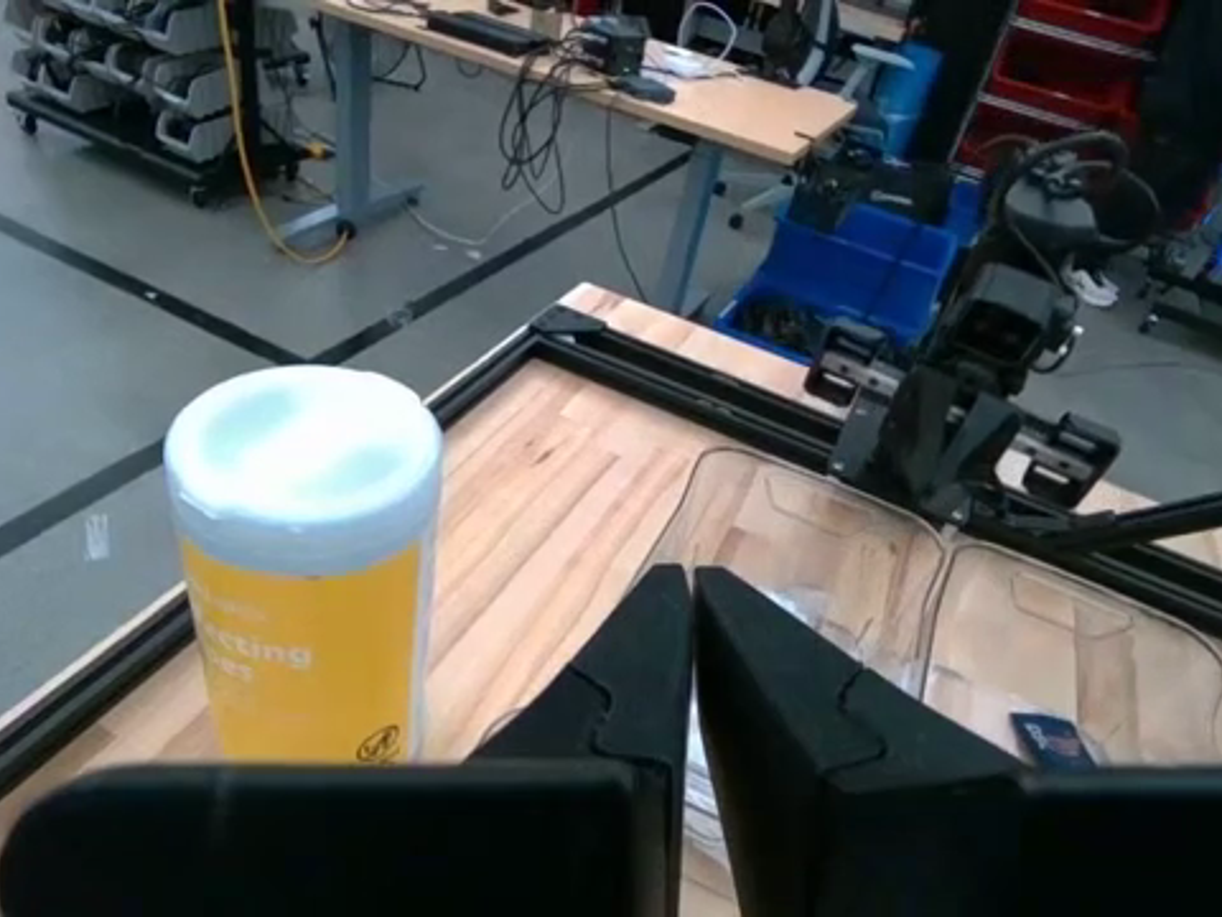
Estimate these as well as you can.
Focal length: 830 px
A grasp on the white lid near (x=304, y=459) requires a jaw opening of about 10.0 centimetres.
